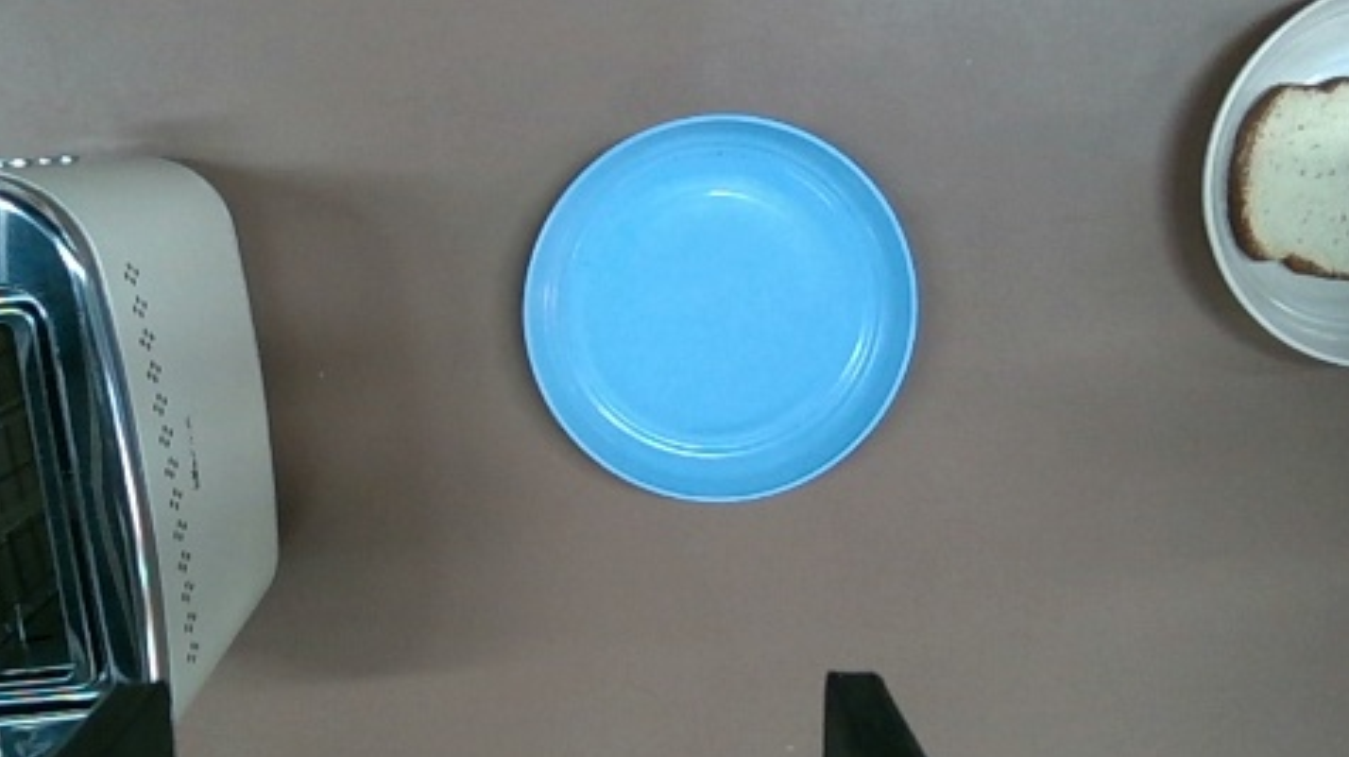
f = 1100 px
Placing a thin print of this photo face down on a lightbox and looking down through the paper, which side would the toaster appear on: right or left?
right

Could the gripper sweep through the whole right half of the photo and hit the toaster?
no

